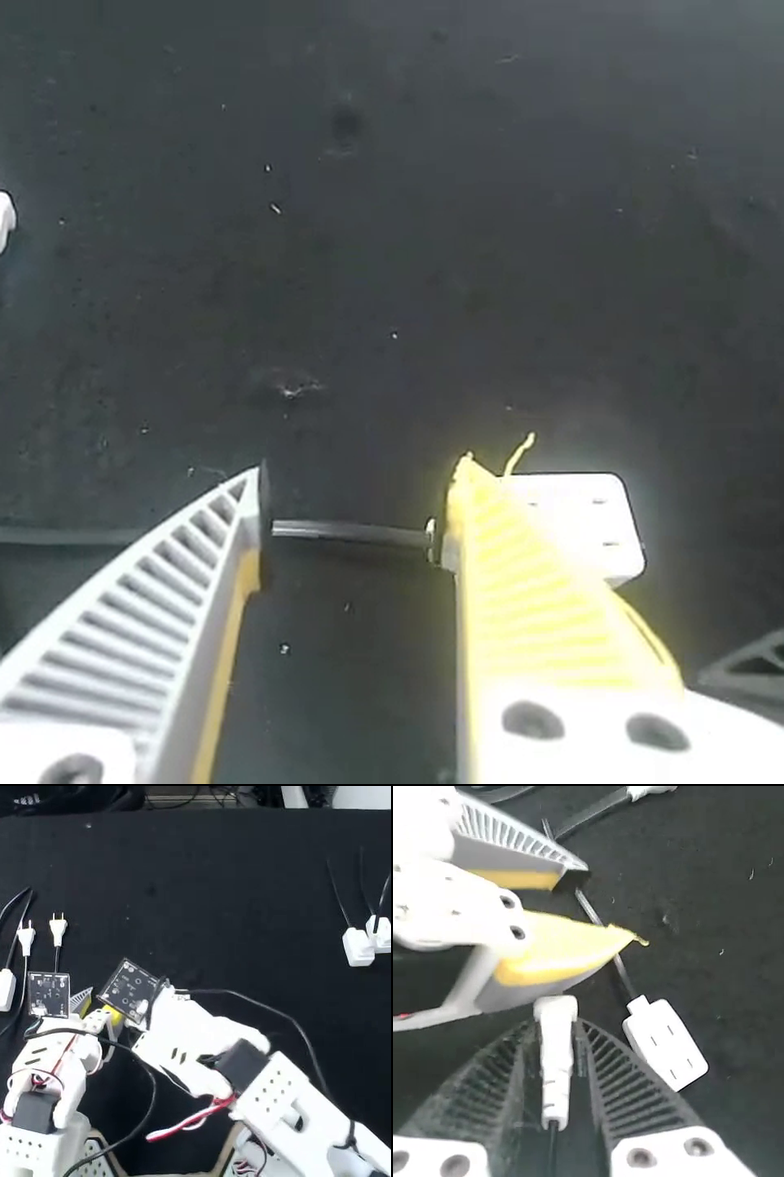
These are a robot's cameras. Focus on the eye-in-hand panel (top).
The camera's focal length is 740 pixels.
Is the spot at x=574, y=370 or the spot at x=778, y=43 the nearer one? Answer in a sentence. When the spot at x=574, y=370 and the spot at x=778, y=43 are compared by distance to the camera, the closer is the spot at x=574, y=370.
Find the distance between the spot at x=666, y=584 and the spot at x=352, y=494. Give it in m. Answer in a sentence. From the spot at x=666, y=584 to the spot at x=352, y=494 it is 0.095 m.
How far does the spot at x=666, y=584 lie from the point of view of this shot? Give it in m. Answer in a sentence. The camera's distance to the spot at x=666, y=584 comes out to 0.221 m.
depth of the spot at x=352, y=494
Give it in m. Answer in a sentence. In camera coordinates, the spot at x=352, y=494 has a depth of 0.215 m.
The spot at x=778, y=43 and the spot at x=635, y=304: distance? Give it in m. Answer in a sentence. A straight line from the spot at x=778, y=43 to the spot at x=635, y=304 would be 0.246 m long.
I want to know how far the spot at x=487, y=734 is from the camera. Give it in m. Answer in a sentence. The camera is separated from the spot at x=487, y=734 by 0.075 m.
